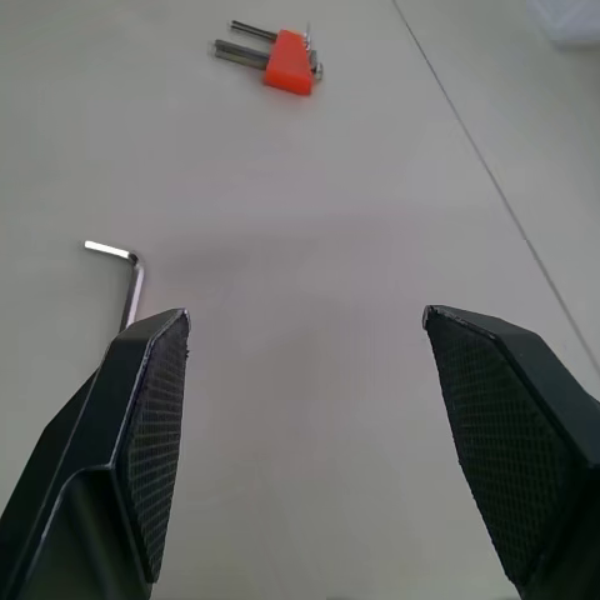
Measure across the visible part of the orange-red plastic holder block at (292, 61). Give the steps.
Actual size ≈ 2.7 cm
Edges: (270, 55), (310, 67)
Size in the image = √((310 - 270)² + (67 - 55)²) = 42 px
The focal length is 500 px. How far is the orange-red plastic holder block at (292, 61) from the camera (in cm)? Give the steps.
Distance from the camera = focal length × actual size / size in the image = 500 × 2.7 / 42 = 32.1 cm
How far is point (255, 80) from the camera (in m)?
0.31
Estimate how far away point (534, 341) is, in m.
0.07
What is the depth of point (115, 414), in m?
0.06
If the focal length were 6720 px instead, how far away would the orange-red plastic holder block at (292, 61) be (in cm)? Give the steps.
Distance from the camera = focal length × actual size / size in the image = 6720 × 2.7 / 42 = 432.0 cm
